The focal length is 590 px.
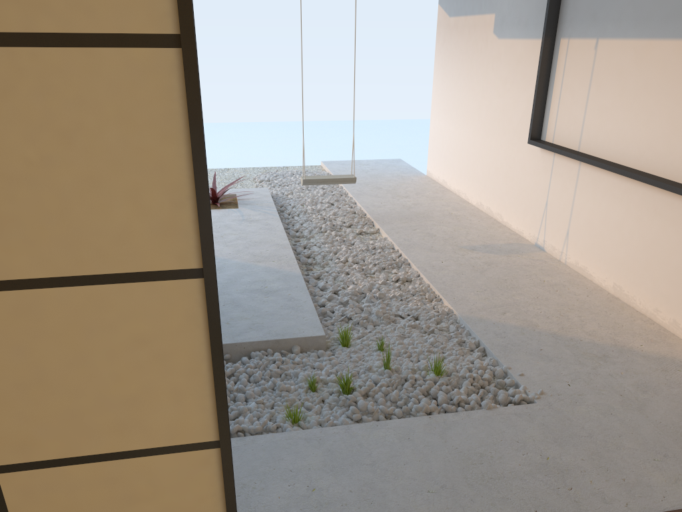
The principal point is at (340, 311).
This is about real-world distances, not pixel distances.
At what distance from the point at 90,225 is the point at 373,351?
246 centimetres

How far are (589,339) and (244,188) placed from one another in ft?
14.3

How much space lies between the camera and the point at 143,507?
855 millimetres

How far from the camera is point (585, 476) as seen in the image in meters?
2.18

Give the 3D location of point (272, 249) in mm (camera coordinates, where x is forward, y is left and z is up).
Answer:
(4299, 499, 458)

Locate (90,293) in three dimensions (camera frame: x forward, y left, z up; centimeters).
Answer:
(71, 30, 2)

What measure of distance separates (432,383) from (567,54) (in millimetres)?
2669

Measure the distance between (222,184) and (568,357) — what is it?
4.74m

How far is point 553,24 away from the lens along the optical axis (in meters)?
4.05

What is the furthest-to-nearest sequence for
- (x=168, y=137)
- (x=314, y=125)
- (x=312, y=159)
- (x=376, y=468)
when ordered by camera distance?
(x=314, y=125), (x=312, y=159), (x=376, y=468), (x=168, y=137)

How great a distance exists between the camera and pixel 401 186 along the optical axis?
6.40m

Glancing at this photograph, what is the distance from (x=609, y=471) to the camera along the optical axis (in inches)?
86.9

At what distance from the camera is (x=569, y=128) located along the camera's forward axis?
403 centimetres

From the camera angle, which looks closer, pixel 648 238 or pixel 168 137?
pixel 168 137

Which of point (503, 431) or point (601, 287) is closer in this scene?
point (503, 431)

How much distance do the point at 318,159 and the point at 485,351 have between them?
8.98 metres

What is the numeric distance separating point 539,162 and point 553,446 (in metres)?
2.78

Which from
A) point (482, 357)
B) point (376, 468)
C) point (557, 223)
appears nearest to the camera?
point (376, 468)

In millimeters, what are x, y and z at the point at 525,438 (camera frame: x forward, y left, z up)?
(2384, -749, -513)

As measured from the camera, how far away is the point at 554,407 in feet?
8.49

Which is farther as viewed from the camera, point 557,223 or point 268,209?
point 268,209

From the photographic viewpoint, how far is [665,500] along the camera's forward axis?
6.79ft

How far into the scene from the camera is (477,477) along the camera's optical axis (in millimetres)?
2172
